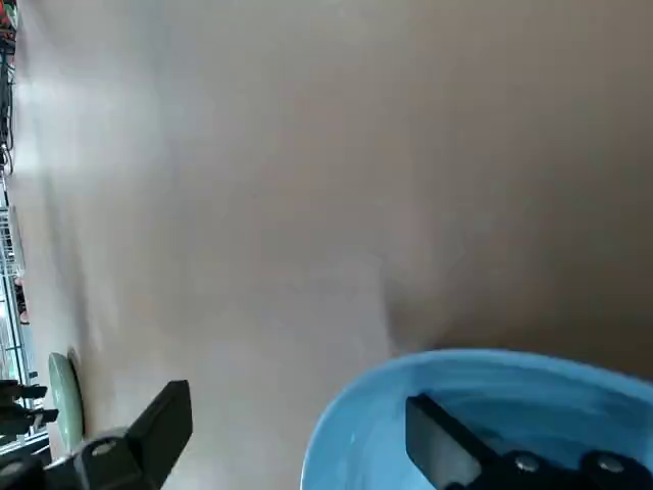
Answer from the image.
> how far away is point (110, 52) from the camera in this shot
366 millimeters.
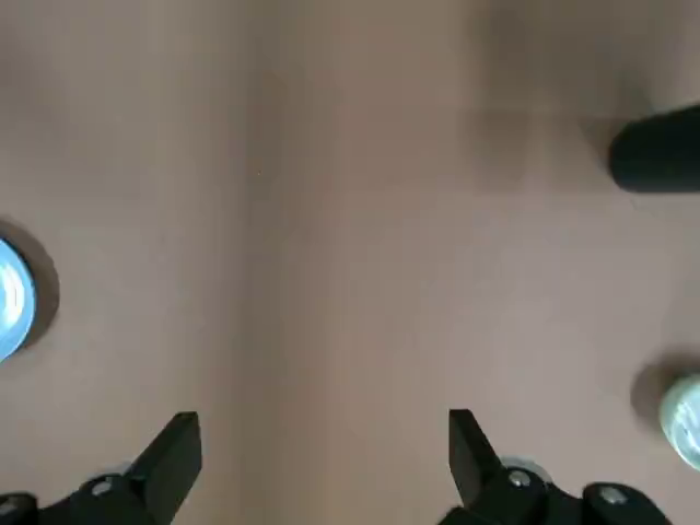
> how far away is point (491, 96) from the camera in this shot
549 millimeters.
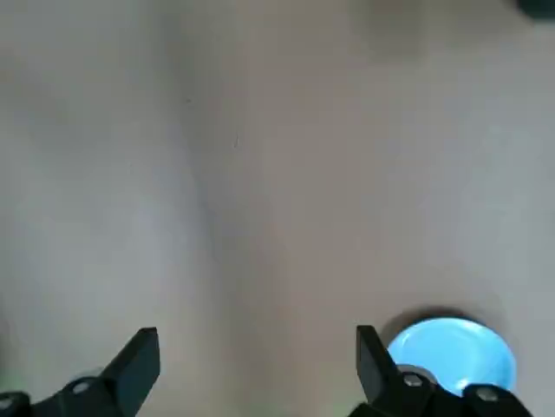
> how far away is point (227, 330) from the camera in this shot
628 millimeters.
